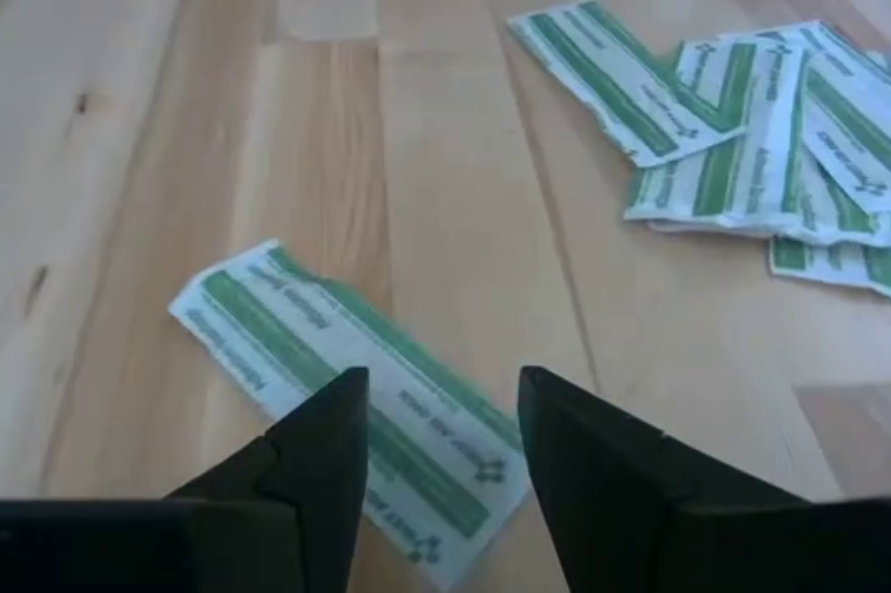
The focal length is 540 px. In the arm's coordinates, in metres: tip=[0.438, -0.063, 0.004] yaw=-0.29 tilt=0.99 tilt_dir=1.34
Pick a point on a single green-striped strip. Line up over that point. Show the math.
Single green-striped strip: at (403, 393)
Where the gripper would land: (449, 417)
Gap right in the picture ≈ -0.009 m
Gap up in the picture ≈ 0.007 m
Picture right, in the arm's axes = (cos(yaw), sin(yaw)) = (cos(-0.29), sin(-0.29)) = (0.958, -0.286)
Picture up, in the arm's axes = (-sin(yaw), cos(yaw)) = (0.286, 0.958)
Move = gap right × picture right + gap up × picture up = -0.009 × (0.958, -0.286) + 0.007 × (0.286, 0.958) = (-0.007, 0.009) m
Goal = tip + move = (0.438, -0.063) + (-0.007, 0.009) = (0.431, -0.054) m
Distance to move = √((-0.007)² + 0.009²) = 0.011 m
Lined up to begin with (within 0.02 m)? 0.011 < 0.02, so yes
